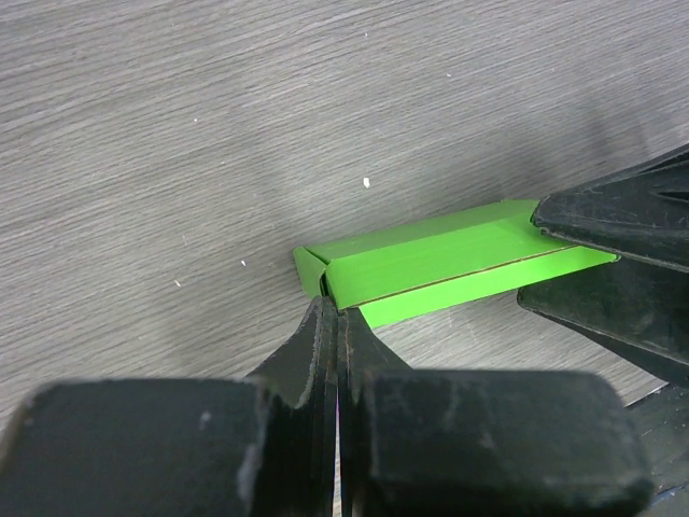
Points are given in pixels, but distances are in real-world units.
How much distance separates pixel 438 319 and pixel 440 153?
3.78 inches

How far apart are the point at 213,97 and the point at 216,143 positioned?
0.081 feet

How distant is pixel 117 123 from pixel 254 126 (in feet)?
0.22

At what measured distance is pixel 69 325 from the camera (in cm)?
20.7

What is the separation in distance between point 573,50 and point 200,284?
0.873 ft

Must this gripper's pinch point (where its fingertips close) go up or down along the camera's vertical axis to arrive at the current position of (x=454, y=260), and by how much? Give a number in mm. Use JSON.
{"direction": "up", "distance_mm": 18}

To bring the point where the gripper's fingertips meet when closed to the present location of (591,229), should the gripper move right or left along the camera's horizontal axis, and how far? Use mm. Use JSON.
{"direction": "right", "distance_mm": 84}

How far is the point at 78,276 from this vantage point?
0.681ft

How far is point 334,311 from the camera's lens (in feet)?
0.44

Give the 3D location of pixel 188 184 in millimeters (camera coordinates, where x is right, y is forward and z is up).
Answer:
(-81, 218, 39)

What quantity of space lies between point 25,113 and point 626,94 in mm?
346

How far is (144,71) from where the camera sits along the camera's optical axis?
0.21m

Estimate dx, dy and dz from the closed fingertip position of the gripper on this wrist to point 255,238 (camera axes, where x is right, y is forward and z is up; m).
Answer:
(-0.044, 0.075, 0.030)

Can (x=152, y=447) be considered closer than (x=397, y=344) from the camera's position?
Yes

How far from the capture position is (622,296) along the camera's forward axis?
0.17 m

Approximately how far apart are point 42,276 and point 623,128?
346 millimetres

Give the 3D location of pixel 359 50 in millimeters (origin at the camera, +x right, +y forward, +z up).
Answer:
(8, 237, 119)

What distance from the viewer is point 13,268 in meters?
0.20

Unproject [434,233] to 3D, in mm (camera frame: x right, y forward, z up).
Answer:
(36, 172, 11)

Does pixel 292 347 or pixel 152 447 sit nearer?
pixel 152 447

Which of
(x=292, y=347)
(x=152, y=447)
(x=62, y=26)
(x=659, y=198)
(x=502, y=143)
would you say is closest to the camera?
(x=152, y=447)

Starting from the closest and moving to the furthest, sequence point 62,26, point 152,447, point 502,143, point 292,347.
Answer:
point 152,447
point 292,347
point 62,26
point 502,143

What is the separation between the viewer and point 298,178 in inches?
9.02

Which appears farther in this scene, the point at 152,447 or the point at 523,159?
the point at 523,159

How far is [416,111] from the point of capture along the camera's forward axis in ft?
0.80

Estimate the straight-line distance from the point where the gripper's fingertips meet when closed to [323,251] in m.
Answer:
0.04

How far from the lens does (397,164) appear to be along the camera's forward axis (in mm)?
240
